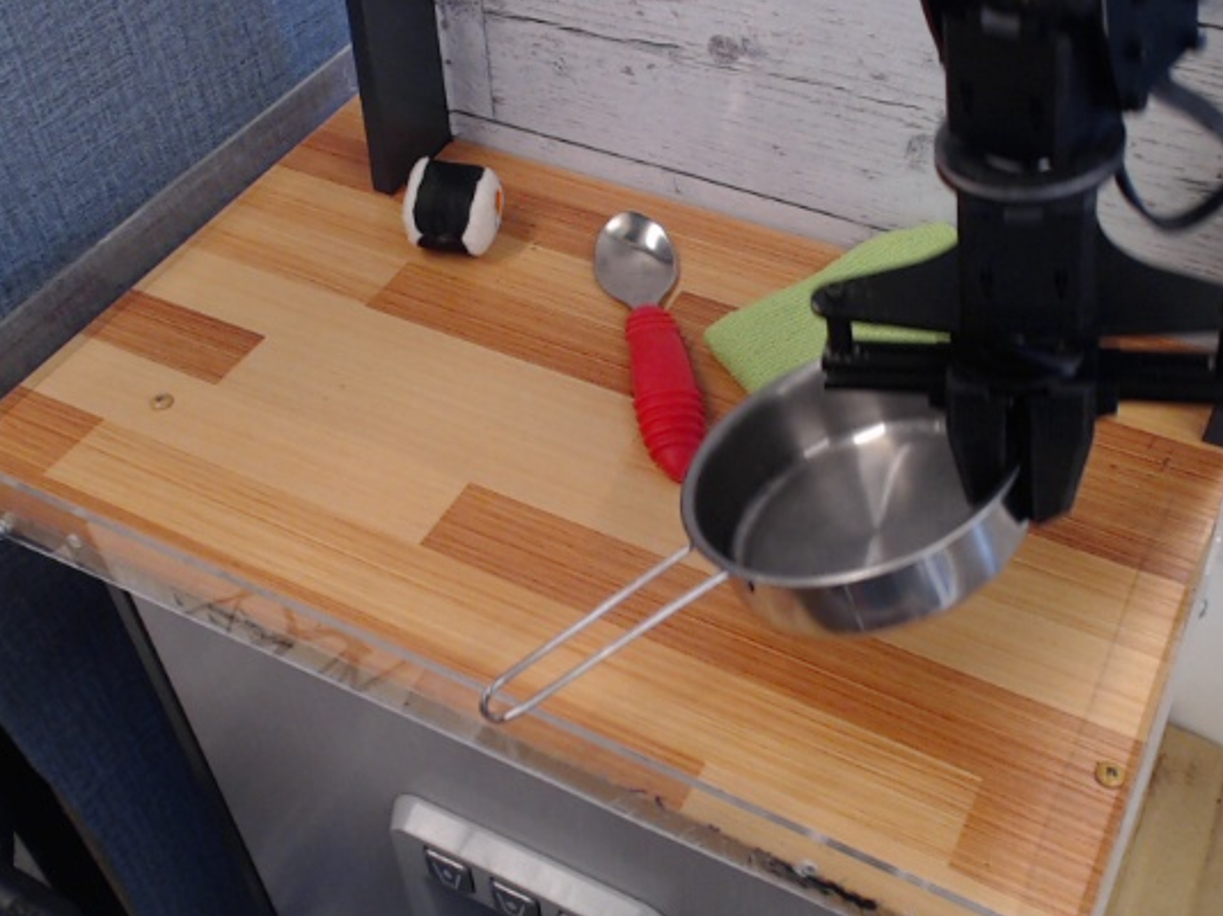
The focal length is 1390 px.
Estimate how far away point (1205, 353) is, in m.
0.334
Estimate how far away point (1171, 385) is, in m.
0.334
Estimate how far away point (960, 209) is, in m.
0.308
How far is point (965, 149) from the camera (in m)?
0.302
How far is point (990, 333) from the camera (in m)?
0.327
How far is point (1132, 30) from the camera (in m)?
0.269
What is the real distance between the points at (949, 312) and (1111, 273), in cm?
4.0
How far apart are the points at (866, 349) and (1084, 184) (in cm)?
8.2
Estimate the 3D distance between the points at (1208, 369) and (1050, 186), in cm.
7.4
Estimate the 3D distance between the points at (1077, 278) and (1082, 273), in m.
0.001
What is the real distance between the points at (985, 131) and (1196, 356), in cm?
8.5
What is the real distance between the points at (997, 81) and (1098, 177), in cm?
3.0
